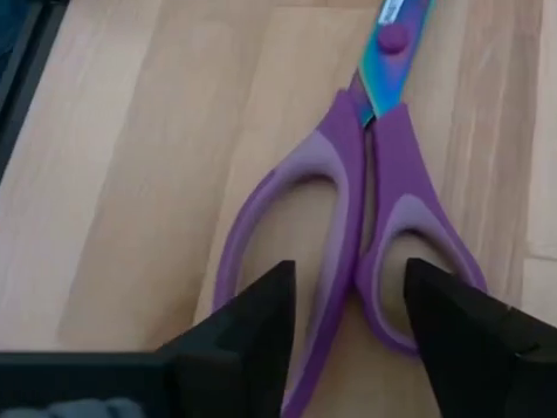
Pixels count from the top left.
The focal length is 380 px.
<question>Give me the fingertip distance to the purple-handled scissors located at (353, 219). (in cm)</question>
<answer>Around 1.6 cm to the purple-handled scissors located at (353, 219).</answer>
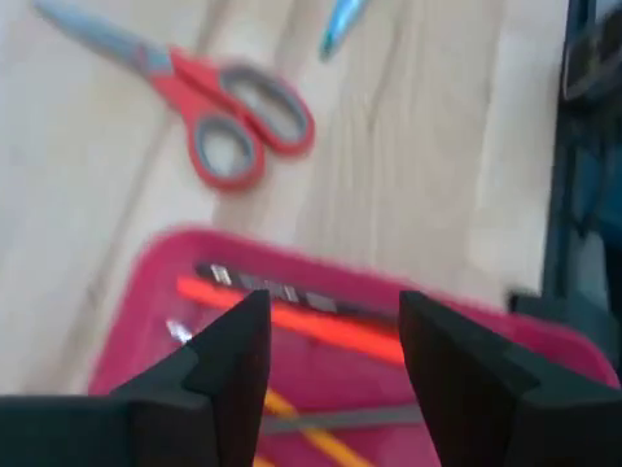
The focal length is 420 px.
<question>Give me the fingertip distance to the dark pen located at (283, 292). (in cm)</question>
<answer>Around 10.2 cm to the dark pen located at (283, 292).</answer>
